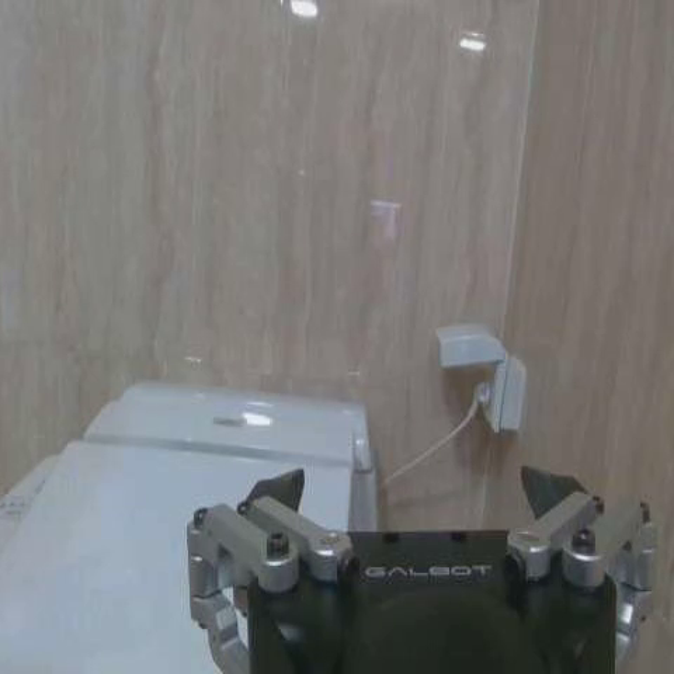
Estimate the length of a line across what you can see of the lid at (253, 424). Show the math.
True size ≈ 39.3 cm
Edges: (103, 409), (367, 437)
Size in pixels = √((367 − 103)² + (437 − 409)²) = 265 px
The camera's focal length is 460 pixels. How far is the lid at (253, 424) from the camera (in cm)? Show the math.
Depth = focal length × true size ÷ size in pixels = 460 × 39.3 ÷ 265 = 68.2 cm
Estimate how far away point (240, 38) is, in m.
0.856
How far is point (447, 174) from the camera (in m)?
0.903
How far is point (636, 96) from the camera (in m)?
0.553
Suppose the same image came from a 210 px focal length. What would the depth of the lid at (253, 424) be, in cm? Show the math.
Depth = focal length × true size ÷ size in pixels = 210 × 39.3 ÷ 265 = 31.1 cm
